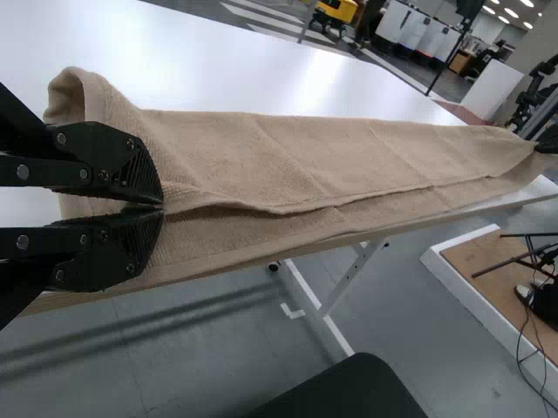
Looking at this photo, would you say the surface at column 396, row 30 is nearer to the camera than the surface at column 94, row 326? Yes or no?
No.
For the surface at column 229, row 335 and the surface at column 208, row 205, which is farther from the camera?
The surface at column 229, row 335.
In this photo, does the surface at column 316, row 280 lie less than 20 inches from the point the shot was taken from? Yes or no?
No.
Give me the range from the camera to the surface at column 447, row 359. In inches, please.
52.4 inches.
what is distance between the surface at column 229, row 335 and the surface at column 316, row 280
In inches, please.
18.3 inches.
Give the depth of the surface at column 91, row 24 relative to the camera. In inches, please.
17.4 inches.
